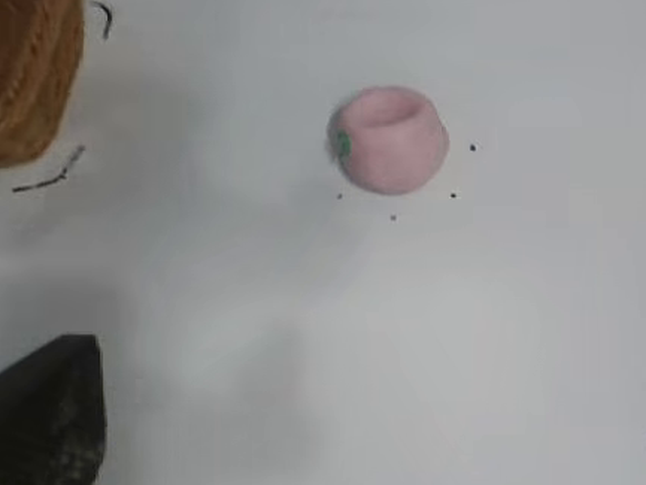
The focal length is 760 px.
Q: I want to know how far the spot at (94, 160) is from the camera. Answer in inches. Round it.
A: 18 in.
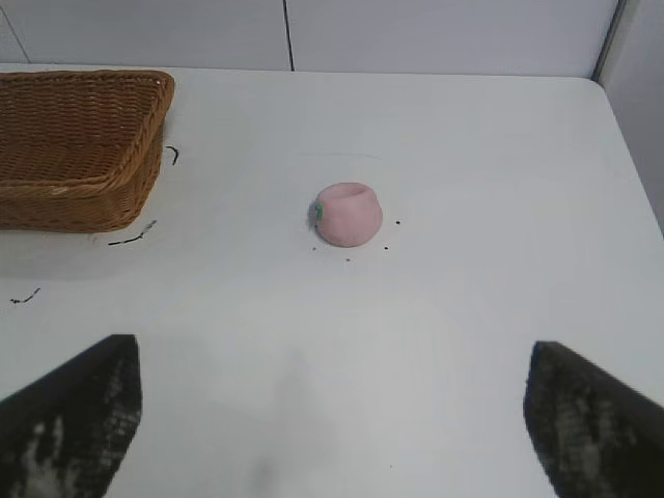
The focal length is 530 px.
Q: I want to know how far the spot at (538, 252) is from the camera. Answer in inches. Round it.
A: 18 in.
